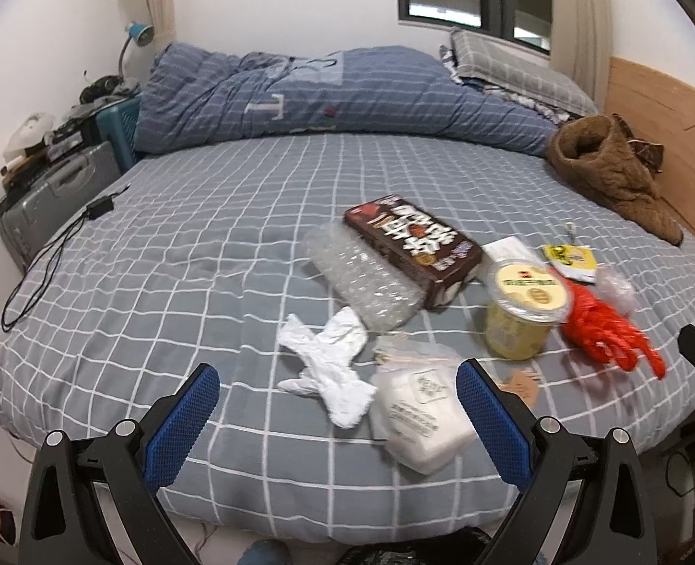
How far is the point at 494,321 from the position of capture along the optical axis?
24.1cm

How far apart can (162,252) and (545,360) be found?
0.501 meters

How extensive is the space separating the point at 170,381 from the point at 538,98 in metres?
1.261

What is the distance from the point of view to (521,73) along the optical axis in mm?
715

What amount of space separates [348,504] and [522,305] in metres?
0.203

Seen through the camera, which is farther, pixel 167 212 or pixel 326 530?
pixel 167 212

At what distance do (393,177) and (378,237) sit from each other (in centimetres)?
31.7

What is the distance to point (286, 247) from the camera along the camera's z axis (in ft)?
1.225

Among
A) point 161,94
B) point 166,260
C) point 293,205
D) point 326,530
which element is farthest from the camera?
point 161,94

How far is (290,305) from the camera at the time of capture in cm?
29.4

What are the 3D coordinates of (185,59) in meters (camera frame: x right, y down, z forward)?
(-0.497, -0.704, 0.616)

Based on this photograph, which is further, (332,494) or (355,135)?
(355,135)

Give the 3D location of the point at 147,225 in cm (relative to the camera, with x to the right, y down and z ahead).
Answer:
(-36.1, -10.6, 43.9)

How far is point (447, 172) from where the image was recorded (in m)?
0.618

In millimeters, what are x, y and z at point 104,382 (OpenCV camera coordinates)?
(-237, 97, 204)

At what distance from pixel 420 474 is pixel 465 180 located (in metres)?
0.577

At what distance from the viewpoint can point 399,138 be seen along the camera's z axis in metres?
0.816

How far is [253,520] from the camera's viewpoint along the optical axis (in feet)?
0.554

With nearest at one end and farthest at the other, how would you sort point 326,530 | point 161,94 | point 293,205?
point 326,530
point 293,205
point 161,94

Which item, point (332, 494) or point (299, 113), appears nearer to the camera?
point (332, 494)

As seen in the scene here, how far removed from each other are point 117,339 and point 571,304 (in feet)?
1.476

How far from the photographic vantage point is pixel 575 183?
59.4 cm

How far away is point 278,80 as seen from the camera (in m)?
0.759
